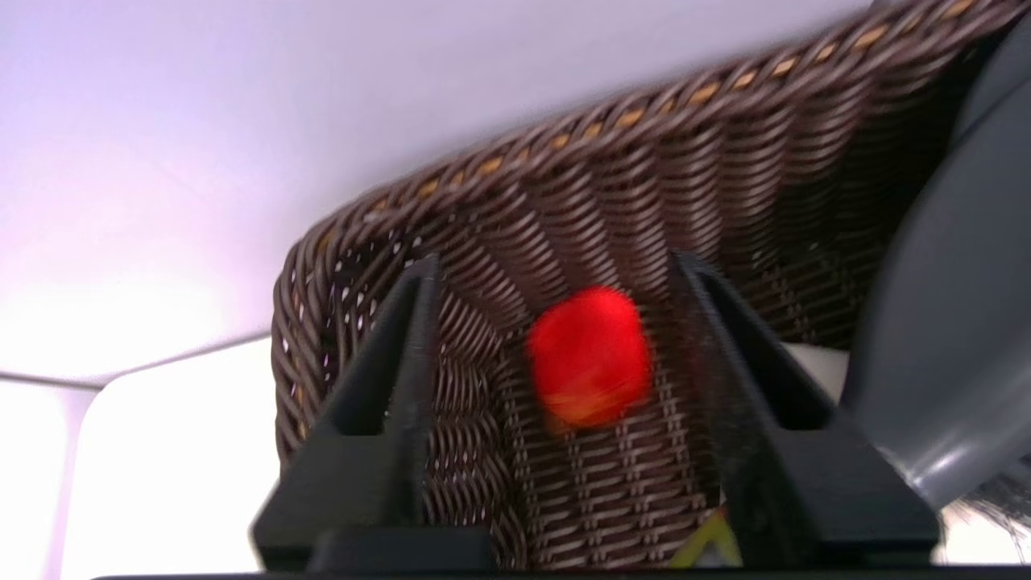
The basket at 757,163 is fixed in place; which horizontal direction should the red toy be shifted to reach it?
right
Would you say the red toy is wider than 3.8 in? Return a boolean.
false
Regarding the picture, is the red toy down or up from the basket at 757,163?
down
